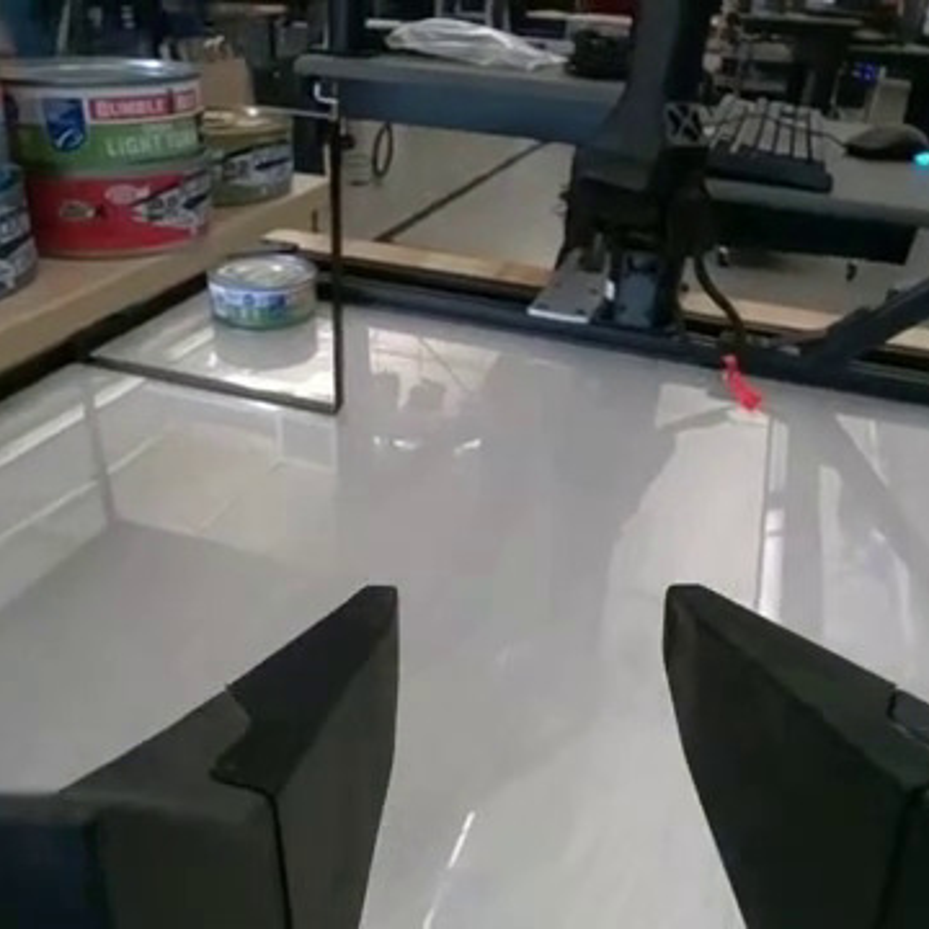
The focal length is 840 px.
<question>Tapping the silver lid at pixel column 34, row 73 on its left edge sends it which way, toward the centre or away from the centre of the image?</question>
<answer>toward the centre</answer>
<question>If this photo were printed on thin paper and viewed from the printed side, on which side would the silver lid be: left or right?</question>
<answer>left</answer>
